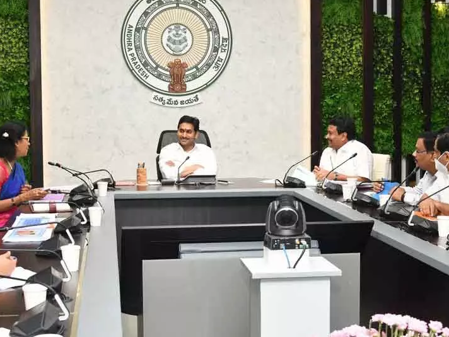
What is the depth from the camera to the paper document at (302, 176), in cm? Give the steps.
Opposite edges: (291, 169), (317, 185)
Real span across the line of sight ≈ 22.0 cm
Span in pixels = √((317 − 291)² + (185 − 169)²) = 31 px
Focal length ≈ 680 px
Depth = focal length × real span / span in pixels = 680 × 22.0 / 31 = 482.6 cm
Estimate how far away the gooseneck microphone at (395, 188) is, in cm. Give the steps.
Opposite edges: (416, 166), (381, 212)
Real span across the line of sight ≈ 28.3 cm
Span in pixels = √((416 − 381)² + (212 − 166)²) = 58 px
Depth = focal length × real span / span in pixels = 680 × 28.3 / 58 = 331.8 cm
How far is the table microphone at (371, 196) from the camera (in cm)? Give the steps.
Opposite edges: (353, 202), (393, 185)
Real span across the line of sight ≈ 24.8 cm
Span in pixels = √((393 − 353)² + (202 − 185)²) = 43 px
Depth = focal length × real span / span in pixels = 680 × 24.8 / 43 = 392.2 cm
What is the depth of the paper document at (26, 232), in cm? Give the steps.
Opposite edges: (3, 236), (51, 236)
Real span across the line of sight ≈ 20.5 cm
Span in pixels = 51 − 3 = 48 px
Depth = focal length × real span / span in pixels = 680 × 20.5 / 48 = 290.4 cm
